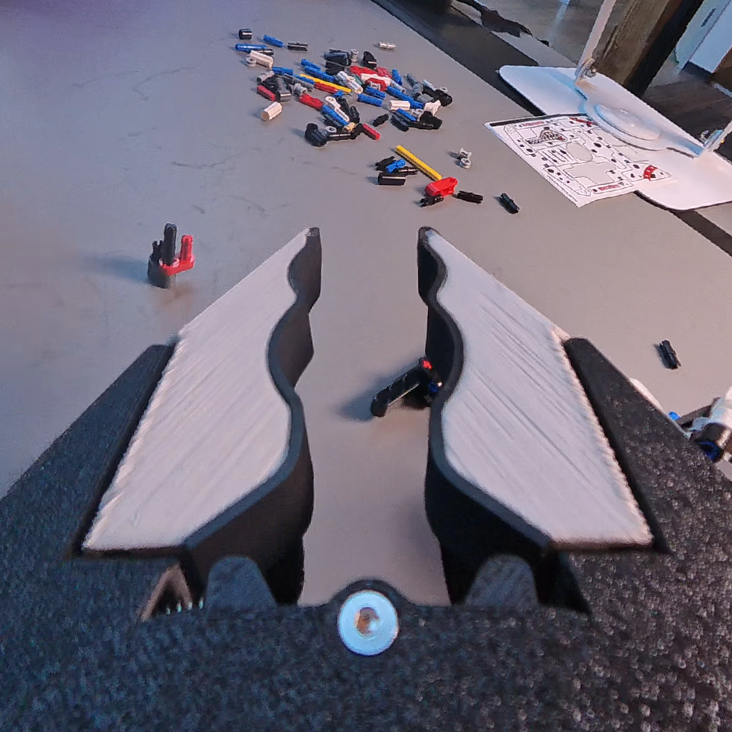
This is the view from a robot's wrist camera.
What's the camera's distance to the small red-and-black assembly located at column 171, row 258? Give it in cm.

21.2 cm

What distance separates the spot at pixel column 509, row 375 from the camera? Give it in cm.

8.8 cm

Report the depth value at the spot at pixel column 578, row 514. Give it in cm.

6.9 cm

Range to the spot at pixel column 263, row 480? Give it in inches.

2.9 in

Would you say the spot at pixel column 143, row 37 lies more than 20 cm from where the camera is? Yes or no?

yes

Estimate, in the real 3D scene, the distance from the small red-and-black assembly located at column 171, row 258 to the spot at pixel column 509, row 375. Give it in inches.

6.6 in

